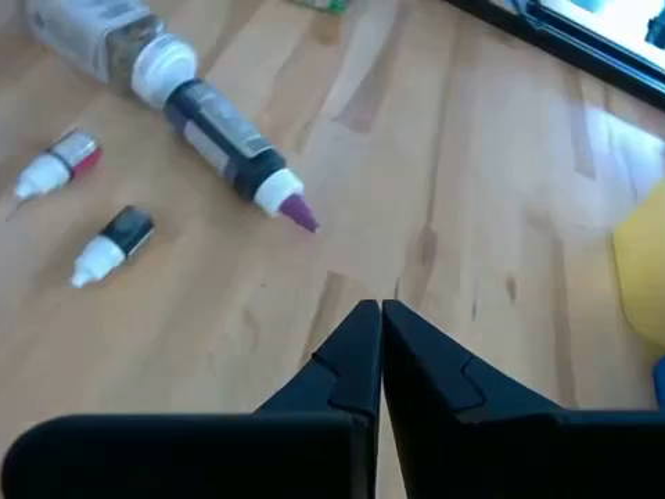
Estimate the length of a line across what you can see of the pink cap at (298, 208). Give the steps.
True size ≈ 2.2 cm
Opposite edges: (285, 199), (316, 221)
Size in pixels = √((316 - 285)² + (221 - 199)²) = 38 px
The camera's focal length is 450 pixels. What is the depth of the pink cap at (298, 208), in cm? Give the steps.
Depth = focal length · true size / size in pixels = 450 · 2.2 / 38 = 26.1 cm
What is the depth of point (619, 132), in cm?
50.0
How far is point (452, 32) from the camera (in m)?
0.494
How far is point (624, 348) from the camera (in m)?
0.324
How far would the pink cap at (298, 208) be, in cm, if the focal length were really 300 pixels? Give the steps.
Depth = focal length · true size / size in pixels = 300 · 2.2 / 38 = 17.4 cm
